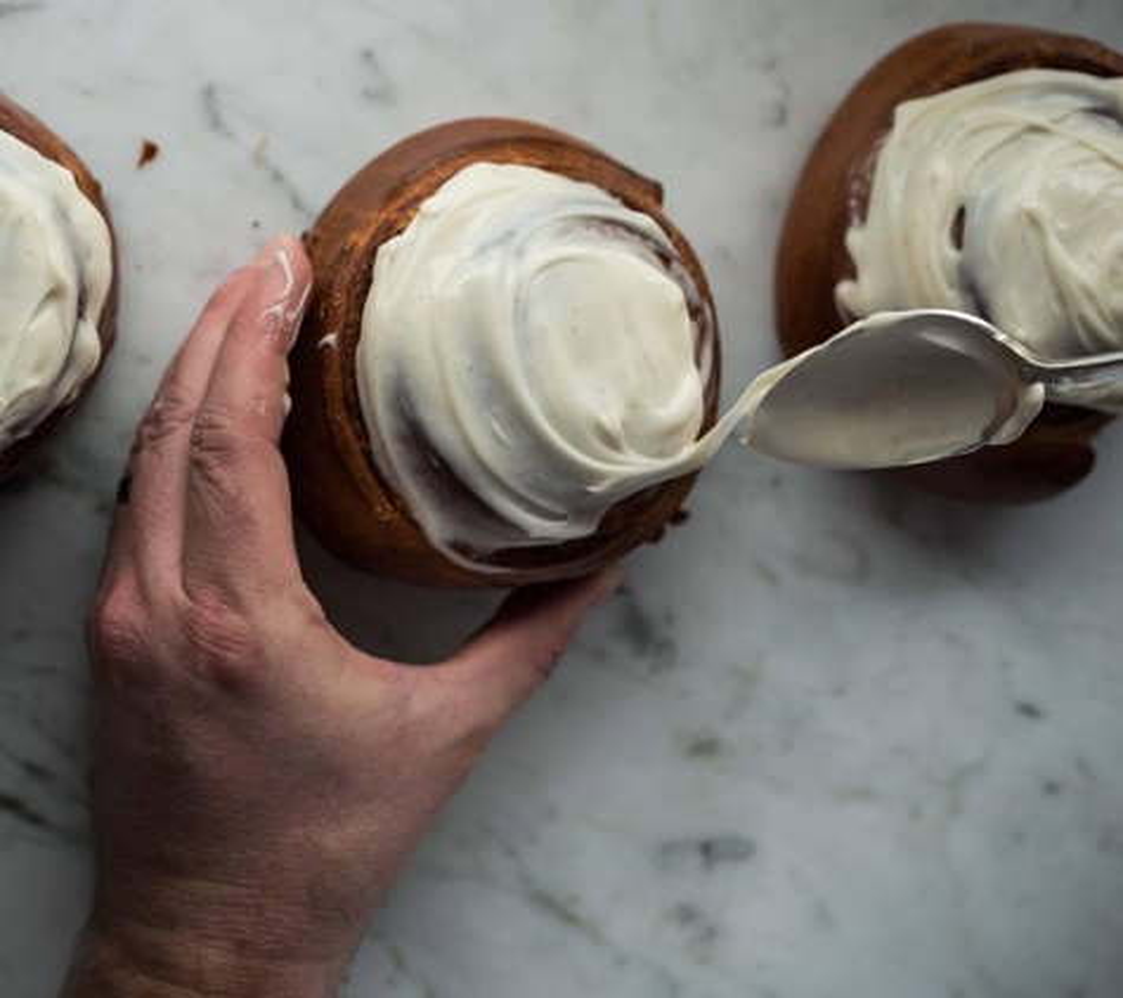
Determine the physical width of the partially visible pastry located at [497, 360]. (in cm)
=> 9.8 cm.
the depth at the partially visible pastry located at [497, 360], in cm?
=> 41.5 cm.
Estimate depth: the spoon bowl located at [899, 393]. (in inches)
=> 16.8 in.
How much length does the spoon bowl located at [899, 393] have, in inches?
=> 2.8 in.
